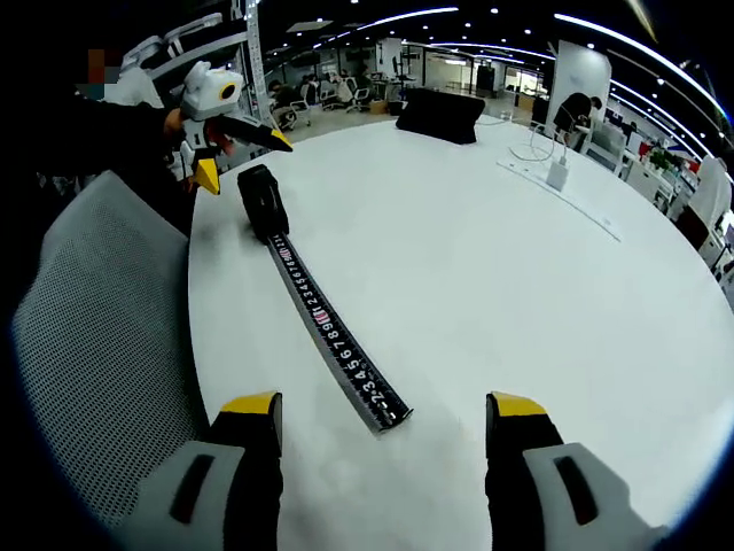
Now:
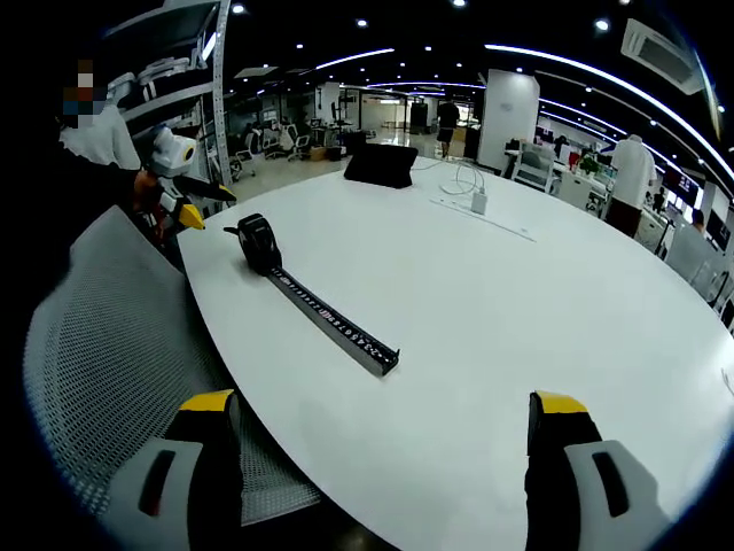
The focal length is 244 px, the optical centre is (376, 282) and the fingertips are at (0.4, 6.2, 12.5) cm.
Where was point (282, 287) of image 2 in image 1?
[280, 262]
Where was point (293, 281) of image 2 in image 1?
[295, 255]
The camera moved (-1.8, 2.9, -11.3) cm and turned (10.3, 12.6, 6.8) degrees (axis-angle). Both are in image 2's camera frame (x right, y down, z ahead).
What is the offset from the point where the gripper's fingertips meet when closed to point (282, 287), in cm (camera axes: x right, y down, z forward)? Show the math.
Same point in image 1: (280, 262)
Lens distortion: small
Corrected for the turn = (280, 262) rotated by (-10.3, -12.6, -6.8) degrees = (211, 323)
Parallax in x = 211 − 282 = -71 px
Pixels from centre = 211 − 376 = -165 px
Depth = (focal length × move right − pixels from centre × move ahead) / parallax = (244 × (-1.8) − (-165) × (-11.3)) / (-71) = (-439.2 − 1864.5) / (-71) = -2303.7 / (-71) = 32.4 cm
Right of the camera ≈ -13.2 cm
Down from the camera ≈ 0.7 cm
Offset = (right, down, depth) − fingertips = (-13.2, 0.7, 32.4) − (0.4, 6.2, 12.5) = (-13.6, -5.5, 19.9) cm
Between the fingers? no
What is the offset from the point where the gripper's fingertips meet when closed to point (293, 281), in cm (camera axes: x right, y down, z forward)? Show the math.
Same point in image 1: (295, 255)
Lens distortion: small
Corrected for the turn = (295, 255) rotated by (-10.3, -12.6, -6.8) degrees = (229, 313)
Parallax in x = 229 − 293 = -64 px
Pixels from centre = 229 − 376 = -147 px
Depth = (focal length × move right − pixels from centre × move ahead) / parallax = (244 × (-1.8) − (-147) × (-11.3)) / (-64) = (-439.2 − 1661.1) / (-64) = -2100.3 / (-64) = 32.8 cm
Right of the camera ≈ -11.7 cm
Down from the camera ≈ -0.1 cm
Offset = (right, down, depth) − fingertips = (-11.7, -0.1, 32.8) − (0.4, 6.2, 12.5) = (-12.1, -6.3, 20.3) cm
Between the fingers? no
